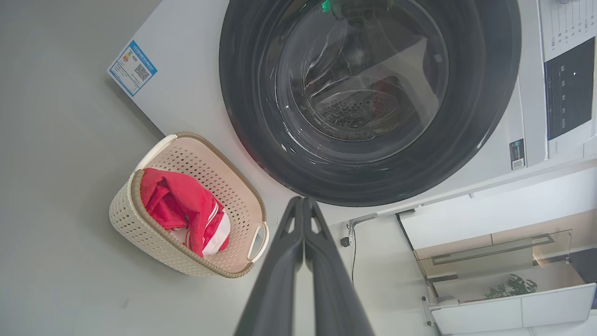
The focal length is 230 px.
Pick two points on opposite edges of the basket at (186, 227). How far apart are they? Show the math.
Physical span ≈ 22.2 cm
Edge pixels: (161, 262), (232, 165)
Apparent span = √((232 − 161)² + (262 − 165)²) = 120 px
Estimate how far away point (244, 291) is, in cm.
57.1
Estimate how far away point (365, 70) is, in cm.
41.7
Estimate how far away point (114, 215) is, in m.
0.342
